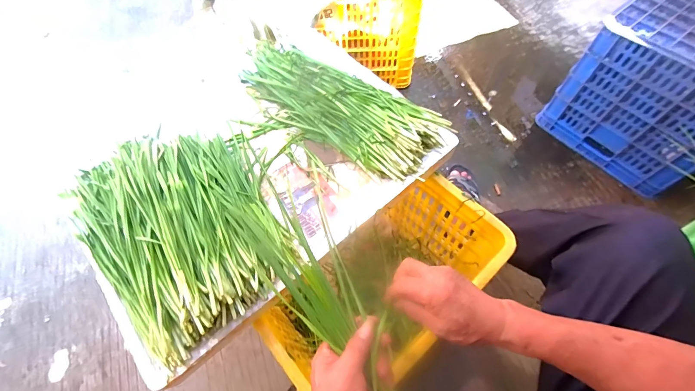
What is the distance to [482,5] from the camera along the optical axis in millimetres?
1757

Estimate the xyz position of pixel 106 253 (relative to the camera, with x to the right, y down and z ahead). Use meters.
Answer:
(-0.363, 0.087, 0.486)

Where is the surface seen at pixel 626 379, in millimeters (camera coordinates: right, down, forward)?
(272, 179, 317)

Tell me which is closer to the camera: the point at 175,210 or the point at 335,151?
the point at 175,210

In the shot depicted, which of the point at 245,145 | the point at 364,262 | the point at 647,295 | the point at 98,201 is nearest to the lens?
the point at 647,295

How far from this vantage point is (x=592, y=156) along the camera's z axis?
98.7 cm

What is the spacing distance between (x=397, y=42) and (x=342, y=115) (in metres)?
0.608

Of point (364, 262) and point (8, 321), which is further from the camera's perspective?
point (8, 321)

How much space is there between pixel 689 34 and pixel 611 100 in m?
0.185

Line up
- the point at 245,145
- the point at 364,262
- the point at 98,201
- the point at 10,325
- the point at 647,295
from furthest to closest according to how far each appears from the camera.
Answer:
1. the point at 10,325
2. the point at 364,262
3. the point at 245,145
4. the point at 98,201
5. the point at 647,295

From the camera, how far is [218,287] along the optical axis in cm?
41.1

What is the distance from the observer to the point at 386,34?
1.010 meters

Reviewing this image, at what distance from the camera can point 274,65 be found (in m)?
0.681

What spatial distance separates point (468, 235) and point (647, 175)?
2.214 ft

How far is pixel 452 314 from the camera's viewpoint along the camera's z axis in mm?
365

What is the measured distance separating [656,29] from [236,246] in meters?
1.014

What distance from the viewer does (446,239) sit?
0.718m

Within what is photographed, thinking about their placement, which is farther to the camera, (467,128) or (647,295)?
(467,128)

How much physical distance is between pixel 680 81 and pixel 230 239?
1.003m

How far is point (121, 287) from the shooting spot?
0.459 meters

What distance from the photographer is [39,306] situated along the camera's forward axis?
2.859 ft

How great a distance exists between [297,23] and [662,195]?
1.327 m

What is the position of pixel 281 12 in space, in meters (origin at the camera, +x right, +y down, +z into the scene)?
(-0.266, -0.732, 1.295)
